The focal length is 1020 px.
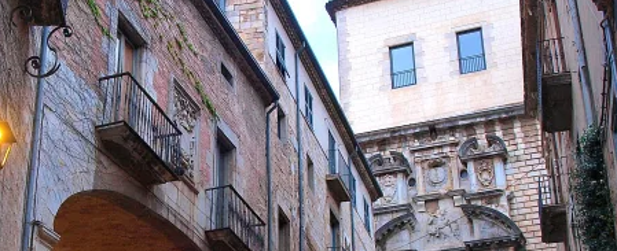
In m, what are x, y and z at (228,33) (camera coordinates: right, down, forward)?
(-1.49, -1.71, 19.10)

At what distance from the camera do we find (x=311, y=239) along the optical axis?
23195 mm

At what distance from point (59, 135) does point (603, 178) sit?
787cm

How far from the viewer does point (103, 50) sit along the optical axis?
45.5ft

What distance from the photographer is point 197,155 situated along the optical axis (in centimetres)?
1662

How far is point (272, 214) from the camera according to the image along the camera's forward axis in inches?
794

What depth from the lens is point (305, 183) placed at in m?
23.6

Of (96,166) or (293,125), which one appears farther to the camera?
(293,125)

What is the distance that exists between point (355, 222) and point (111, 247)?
524 inches

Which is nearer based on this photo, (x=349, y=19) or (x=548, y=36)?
(x=548, y=36)

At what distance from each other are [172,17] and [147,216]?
12.4 ft

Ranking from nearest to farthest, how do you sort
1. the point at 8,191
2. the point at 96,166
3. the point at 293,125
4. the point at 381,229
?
the point at 8,191 → the point at 96,166 → the point at 293,125 → the point at 381,229

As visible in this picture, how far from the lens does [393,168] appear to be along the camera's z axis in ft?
112

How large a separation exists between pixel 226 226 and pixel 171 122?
320 cm

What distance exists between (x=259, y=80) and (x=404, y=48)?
1698 cm

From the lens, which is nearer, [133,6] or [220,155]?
[133,6]

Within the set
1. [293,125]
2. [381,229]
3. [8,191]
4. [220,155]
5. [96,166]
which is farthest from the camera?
[381,229]

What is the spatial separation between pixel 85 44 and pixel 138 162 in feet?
5.67

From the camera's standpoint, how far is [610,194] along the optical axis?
14.9 meters

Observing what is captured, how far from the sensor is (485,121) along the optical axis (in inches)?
1333

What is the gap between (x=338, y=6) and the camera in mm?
38663

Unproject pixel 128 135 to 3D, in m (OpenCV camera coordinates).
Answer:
(-2.35, 0.12, 13.24)

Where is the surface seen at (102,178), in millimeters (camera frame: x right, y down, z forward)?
(-2689, 696, 13194)
